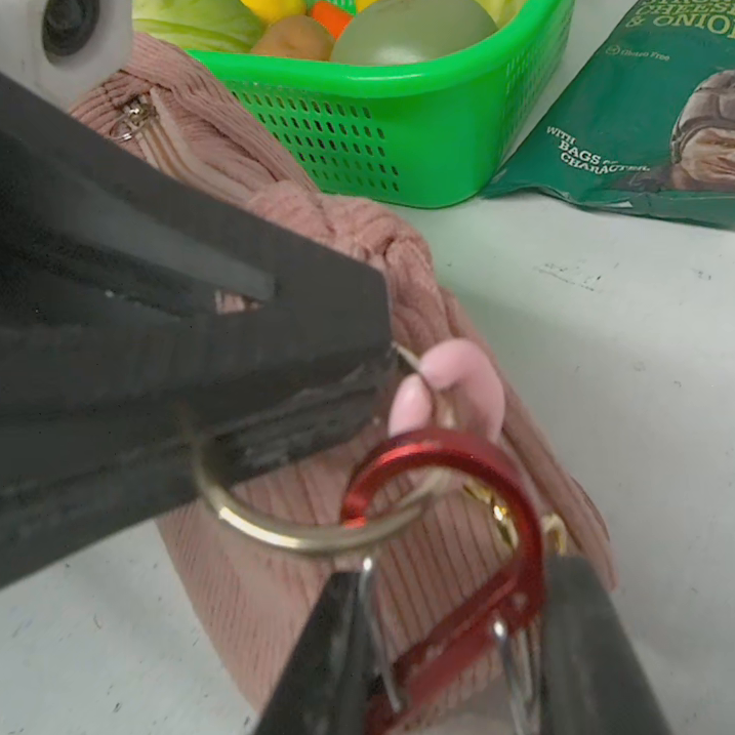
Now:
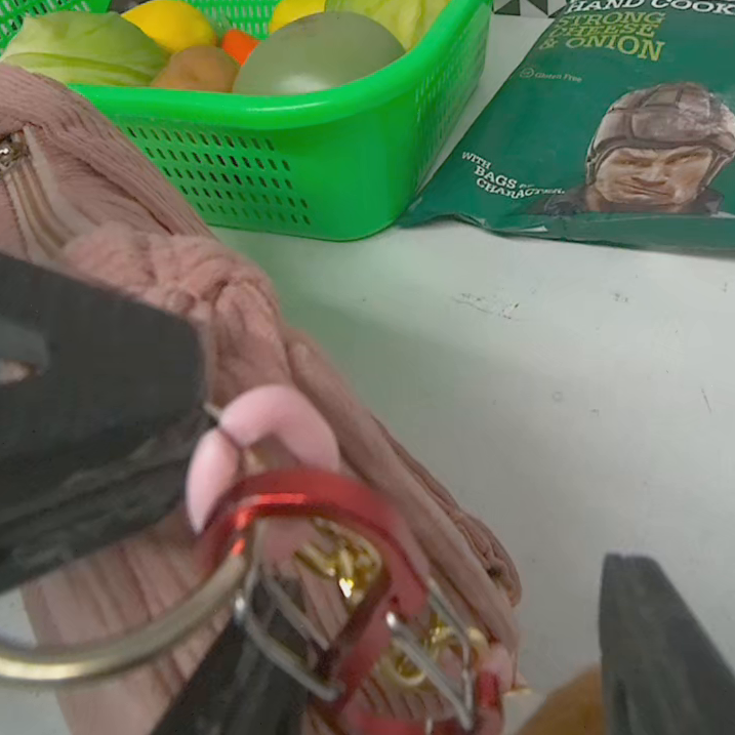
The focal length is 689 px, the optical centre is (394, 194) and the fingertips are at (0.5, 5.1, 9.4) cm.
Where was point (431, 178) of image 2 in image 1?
[515, 151]
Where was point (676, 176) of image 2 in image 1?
out of view
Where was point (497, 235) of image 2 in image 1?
[580, 208]
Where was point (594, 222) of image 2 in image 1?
[679, 200]
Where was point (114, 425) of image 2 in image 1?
[334, 352]
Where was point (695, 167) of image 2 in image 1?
out of view
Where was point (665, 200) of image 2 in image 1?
out of view
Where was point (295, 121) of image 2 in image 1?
[392, 91]
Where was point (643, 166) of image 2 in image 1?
[730, 147]
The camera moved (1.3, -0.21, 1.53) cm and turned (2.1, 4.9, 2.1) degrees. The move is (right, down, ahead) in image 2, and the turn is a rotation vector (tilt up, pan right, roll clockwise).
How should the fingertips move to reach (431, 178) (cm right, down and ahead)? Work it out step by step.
Same point in image 1: (515, 151)
Lens distortion: small
Corrected for the turn = (515, 151) rotated by (-2.1, -4.9, -2.1) degrees = (454, 173)
Shift in x = 454 - 431 = 23 px
Pixels from centre = 454 - 394 = 60 px
Depth = (focal length * move right - pixels from centre * move ahead) / shift = (689 * 1.3 - 60 * 1.53) / 23 = (895.7 - 91.8) / 23 = 803.9 / 23 = 35.0 cm
Right of the camera = (x - centre x) * depth / focal length = (431 - 394) * 35.0 / 689 = 1.9 cm
Down from the camera = (y - centre y) * depth / focal length = (178 - 194) * 35.0 / 689 = -0.8 cm
Offset = (right, down, depth) - fingertips = (1.9, -0.8, 35.0) - (0.5, 5.1, 9.4) = (1.4, -5.9, 25.6) cm
Between the fingers? no
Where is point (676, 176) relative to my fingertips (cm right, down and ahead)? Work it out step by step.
Same point in image 1: out of view, so can't triangulate
Depth by eye ≈ 30.3 cm
Right of the camera = (x - centre x) * depth / focal length = (676 - 394) * 30.3 / 689 = 12.4 cm
Down from the camera = (y - centre y) * depth / focal length = (176 - 194) * 30.3 / 689 = -0.8 cm
Offset = (right, down, depth) - fingertips = (12.4, -0.8, 30.3) - (0.5, 5.1, 9.4) = (11.9, -5.9, 20.9) cm
Between the fingers? no
